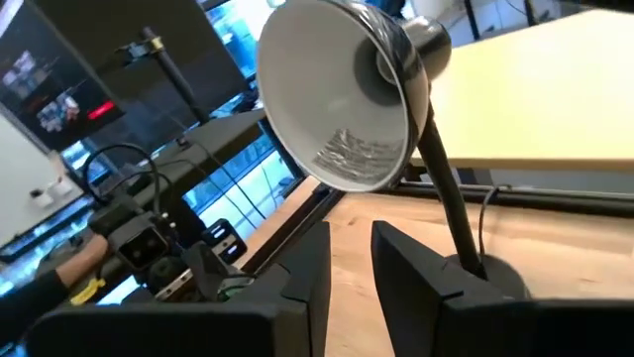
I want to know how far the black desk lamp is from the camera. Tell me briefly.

From the lens, the black desk lamp is about 9.6 inches away.

